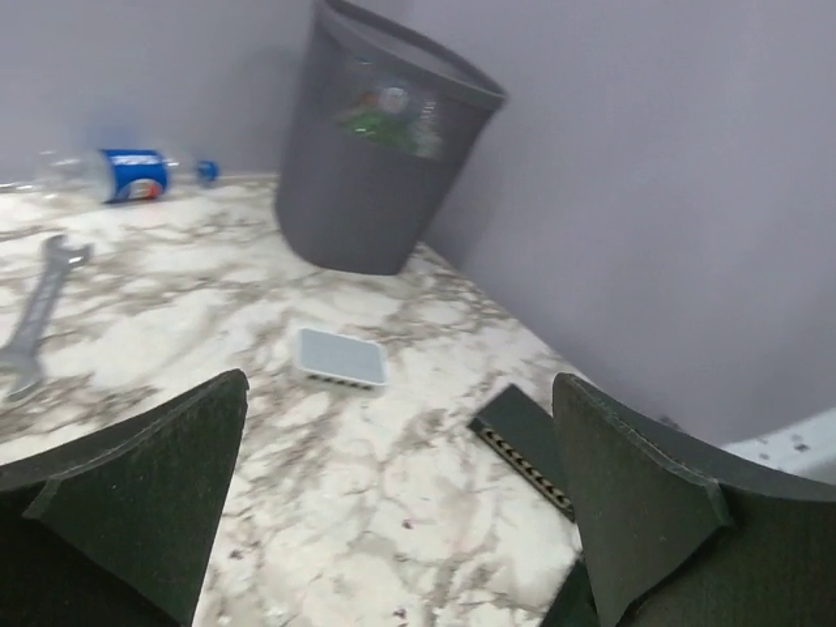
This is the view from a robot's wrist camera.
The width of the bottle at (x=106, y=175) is 6.2 cm.
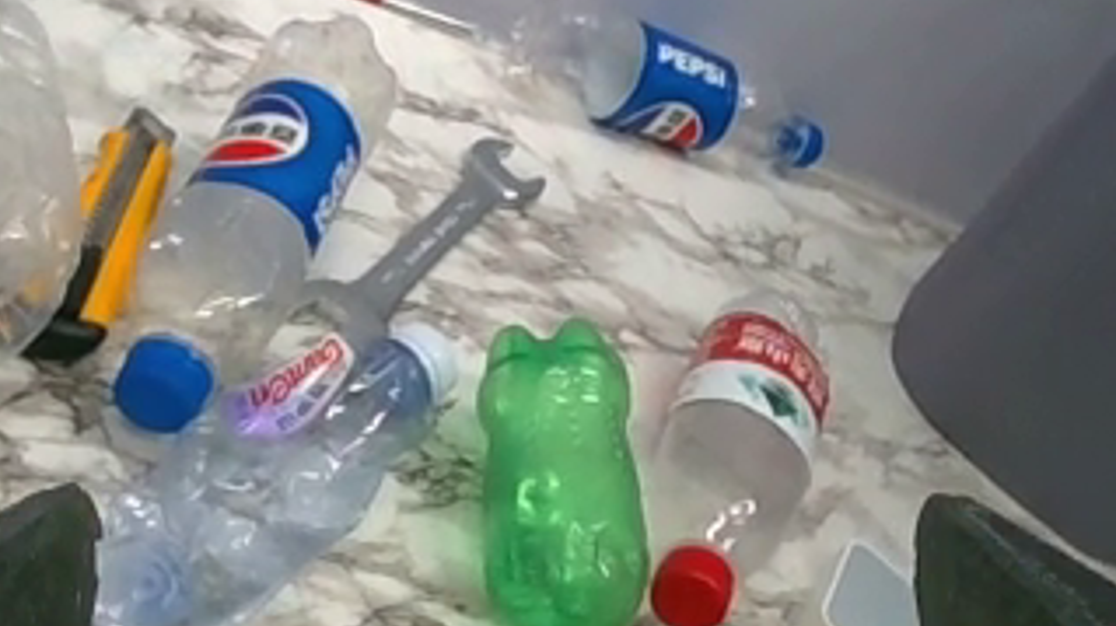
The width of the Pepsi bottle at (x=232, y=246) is 5.6 cm.
